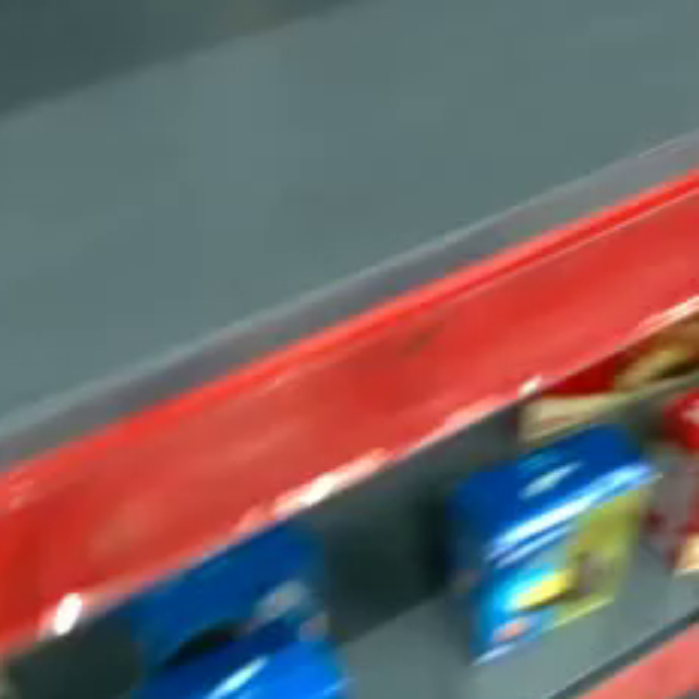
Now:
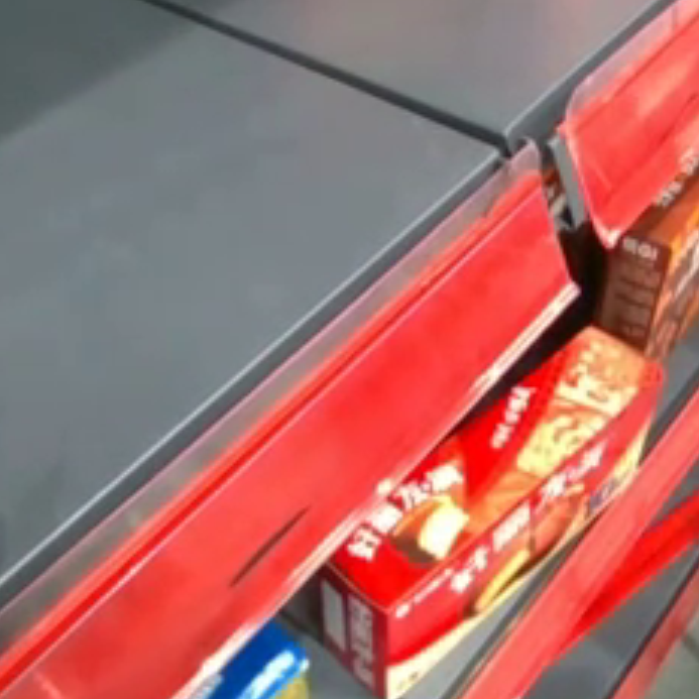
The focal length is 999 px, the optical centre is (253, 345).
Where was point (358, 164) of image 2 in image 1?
out of view
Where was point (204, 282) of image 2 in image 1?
out of view
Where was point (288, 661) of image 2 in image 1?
[624, 480]
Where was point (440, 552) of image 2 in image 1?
out of view
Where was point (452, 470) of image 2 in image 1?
out of view
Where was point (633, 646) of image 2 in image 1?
out of view
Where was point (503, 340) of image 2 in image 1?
out of view
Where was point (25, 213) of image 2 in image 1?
out of view
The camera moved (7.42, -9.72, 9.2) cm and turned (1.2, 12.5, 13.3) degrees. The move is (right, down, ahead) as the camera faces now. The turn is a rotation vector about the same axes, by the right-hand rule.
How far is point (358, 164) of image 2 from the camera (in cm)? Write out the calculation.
Same point in image 1: out of view, so can't triangulate
Depth ≈ 25.2 cm
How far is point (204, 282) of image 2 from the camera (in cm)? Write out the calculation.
Same point in image 1: out of view, so can't triangulate
Depth ≈ 22.8 cm
